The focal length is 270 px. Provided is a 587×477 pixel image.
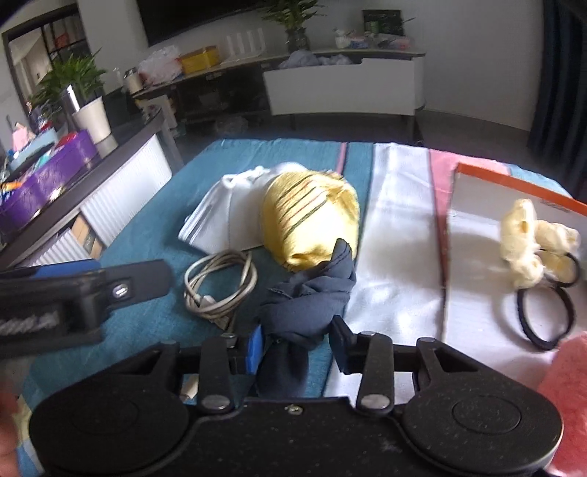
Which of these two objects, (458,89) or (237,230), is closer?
(237,230)

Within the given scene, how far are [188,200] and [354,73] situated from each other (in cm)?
86.5

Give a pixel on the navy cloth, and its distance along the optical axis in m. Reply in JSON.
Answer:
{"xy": [312, 294], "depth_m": 0.135}

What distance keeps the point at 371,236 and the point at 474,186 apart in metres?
0.103

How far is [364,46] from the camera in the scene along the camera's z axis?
84.6 cm

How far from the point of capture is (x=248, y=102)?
1.197m

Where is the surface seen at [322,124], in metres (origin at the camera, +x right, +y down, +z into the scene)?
(0.144, -0.702, 1.320)

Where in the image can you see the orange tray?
[514, 176]

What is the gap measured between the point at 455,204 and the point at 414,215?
0.134ft

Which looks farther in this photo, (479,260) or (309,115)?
(309,115)

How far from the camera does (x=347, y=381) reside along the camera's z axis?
144 millimetres

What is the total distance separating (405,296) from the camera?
0.174 meters

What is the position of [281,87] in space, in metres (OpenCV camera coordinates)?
(-0.056, -0.679, 0.941)

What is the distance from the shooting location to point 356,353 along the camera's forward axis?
0.097 m

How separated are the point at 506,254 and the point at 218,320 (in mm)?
203

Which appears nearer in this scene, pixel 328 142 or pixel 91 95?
pixel 328 142

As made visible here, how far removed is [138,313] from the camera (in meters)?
0.204

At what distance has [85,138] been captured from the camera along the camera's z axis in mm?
373

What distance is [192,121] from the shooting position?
4.286ft
